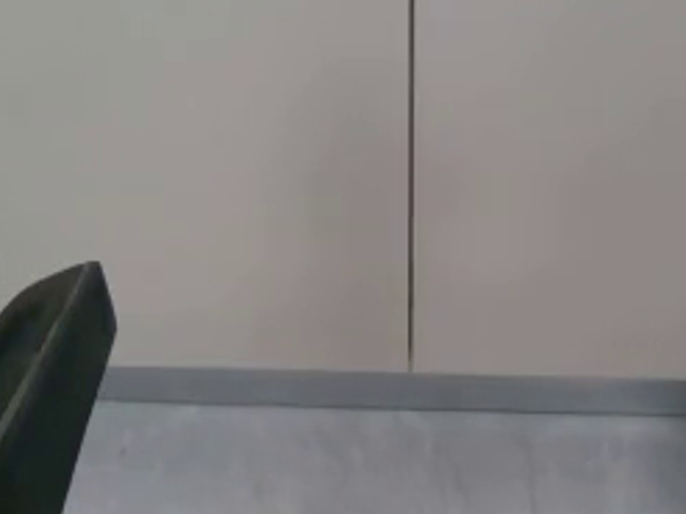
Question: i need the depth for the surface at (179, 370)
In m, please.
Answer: The camera is 1.008 m from the surface at (179, 370).

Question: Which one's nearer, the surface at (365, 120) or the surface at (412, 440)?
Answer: Closer: the surface at (365, 120)

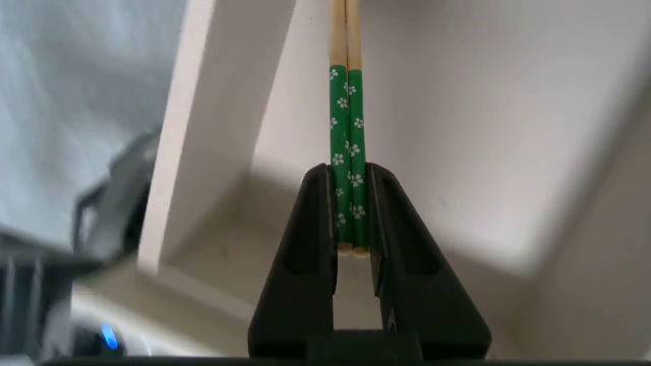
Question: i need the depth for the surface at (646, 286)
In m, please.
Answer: The camera is 0.227 m from the surface at (646, 286).

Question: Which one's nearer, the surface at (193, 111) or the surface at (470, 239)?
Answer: Closer: the surface at (193, 111)

